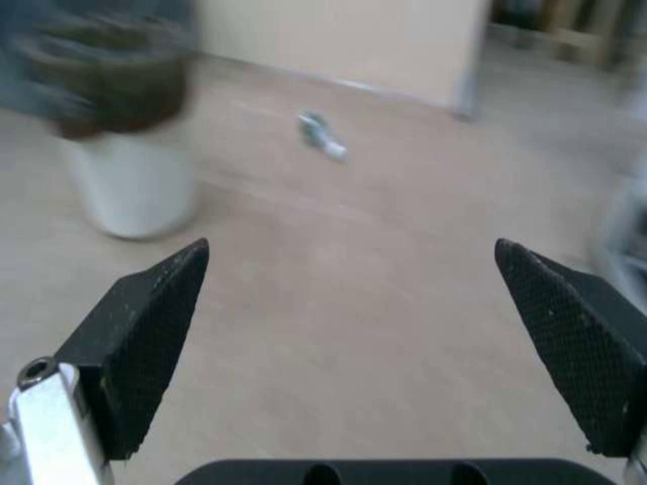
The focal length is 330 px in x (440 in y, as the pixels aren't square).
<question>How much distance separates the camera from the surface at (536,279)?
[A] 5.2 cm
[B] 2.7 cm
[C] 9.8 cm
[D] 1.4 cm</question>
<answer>C</answer>
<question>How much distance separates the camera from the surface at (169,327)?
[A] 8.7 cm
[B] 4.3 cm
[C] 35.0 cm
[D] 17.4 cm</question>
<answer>A</answer>
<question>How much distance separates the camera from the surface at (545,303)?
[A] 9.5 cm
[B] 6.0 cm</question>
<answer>A</answer>
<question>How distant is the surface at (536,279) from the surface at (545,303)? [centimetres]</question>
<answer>0.6 cm</answer>
